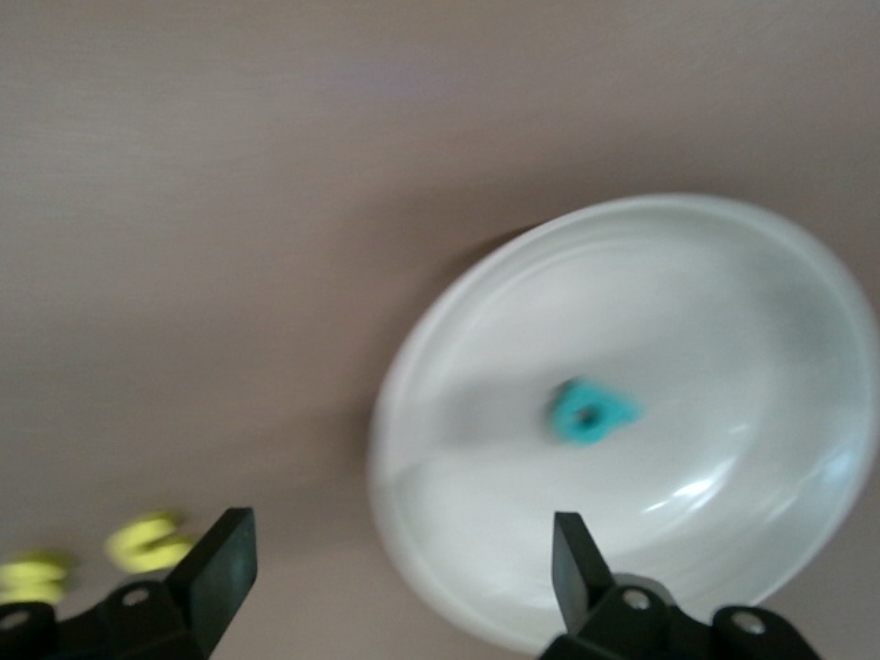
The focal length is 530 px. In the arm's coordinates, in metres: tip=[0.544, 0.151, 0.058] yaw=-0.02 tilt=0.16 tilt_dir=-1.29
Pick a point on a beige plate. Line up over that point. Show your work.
Beige plate: pixel (770, 275)
Going straight down, the gripper lands at: (408, 455)
Offset right in the image ~ 0.139 m
Offset up in the image ~ 0.068 m
Image right, in the arm's axes = (cos(yaw), sin(yaw)) = (cos(-0.02), sin(-0.02)) = (1.000, -0.020)
Image up, in the arm's axes = (-sin(yaw), cos(yaw)) = (0.020, 1.000)
Move = offset right * image right + offset up * image up = 0.139 * (1.000, -0.020) + 0.068 * (0.020, 1.000) = (0.140, 0.065) m
Goal = tip + move = (0.544, 0.151) + (0.140, 0.065) = (0.684, 0.216) m
Distance to move = sqrt(0.140**2 + 0.065**2) = 0.154 m
Lined up to begin with (within 0.02 m)? 0.154 >= 0.02, so no
